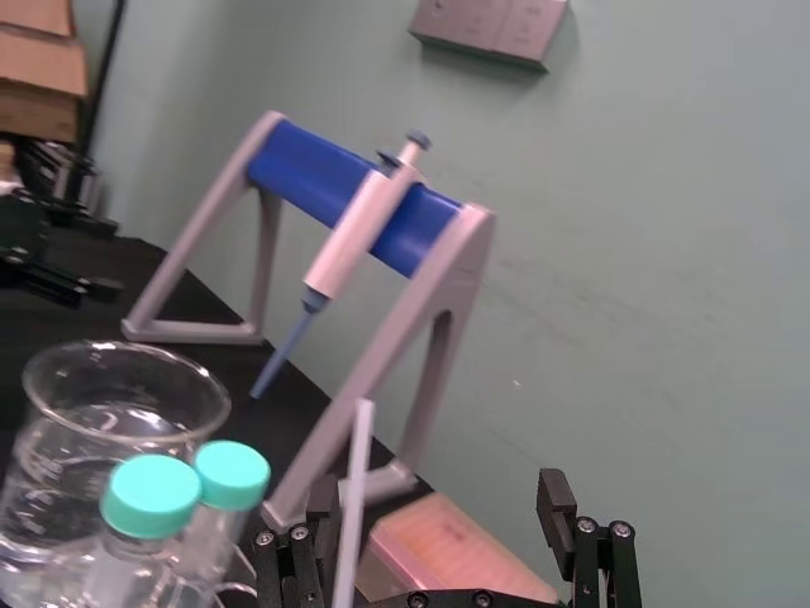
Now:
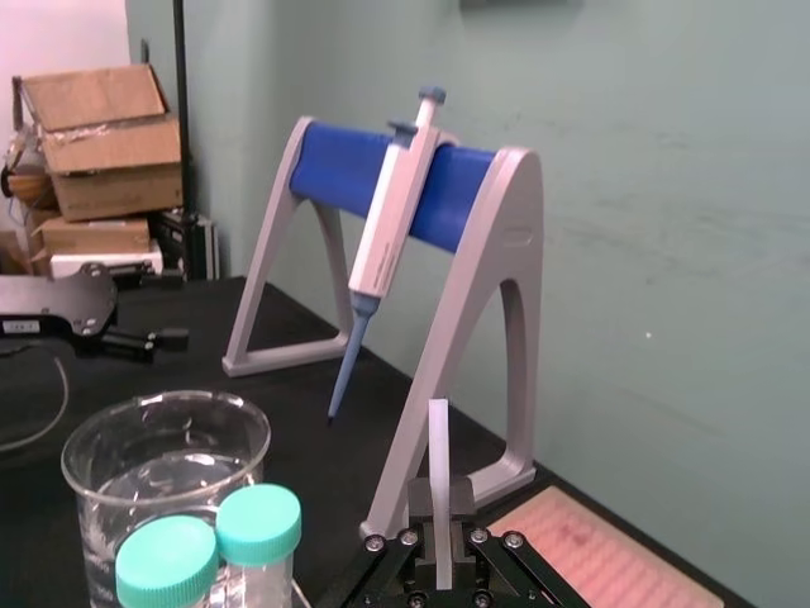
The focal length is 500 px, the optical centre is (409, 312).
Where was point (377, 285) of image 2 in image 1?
[330, 288]
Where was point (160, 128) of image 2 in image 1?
[59, 51]
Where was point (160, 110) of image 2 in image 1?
[64, 32]
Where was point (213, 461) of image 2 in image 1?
[155, 420]
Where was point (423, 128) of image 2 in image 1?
[406, 165]
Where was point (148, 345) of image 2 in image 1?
[79, 289]
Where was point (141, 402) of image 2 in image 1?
[92, 345]
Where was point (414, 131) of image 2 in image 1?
[399, 165]
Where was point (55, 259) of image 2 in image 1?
out of view
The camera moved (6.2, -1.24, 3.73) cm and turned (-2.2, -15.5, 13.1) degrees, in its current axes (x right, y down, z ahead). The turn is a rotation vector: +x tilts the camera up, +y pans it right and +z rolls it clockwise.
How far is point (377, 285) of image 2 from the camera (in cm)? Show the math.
Match in image 1: (330, 288)
Lens distortion: small
Without the rotation = (330, 288) rotated by (2.2, 15.5, -13.1) degrees = (459, 272)
Shift in x = 459 - 377 = 82 px
Pixels from centre = 459 - 409 = 50 px
Depth = (focal length · move right - pixels from centre · move ahead) / shift = (500 · 6.2 - 50 · 3.73) / 82 = (3100 - 186.5) / 82 = 2913.5 / 82 = 35.5 cm
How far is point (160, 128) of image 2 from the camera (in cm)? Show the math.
Match in image 1: (59, 51)
Lens distortion: small
Without the rotation = (59, 51) rotated by (2.2, 15.5, -13.1) degrees = (184, 128)
Shift in x = 184 - 160 = 24 px
Pixels from centre = 184 - 409 = -225 px
Depth = (focal length · move right - pixels from centre · move ahead) / shift = (500 · 6.2 - (-225) · 3.73) / 24 = (3100 - (-839.25)) / 24 = 3939.25 / 24 = 164.1 cm
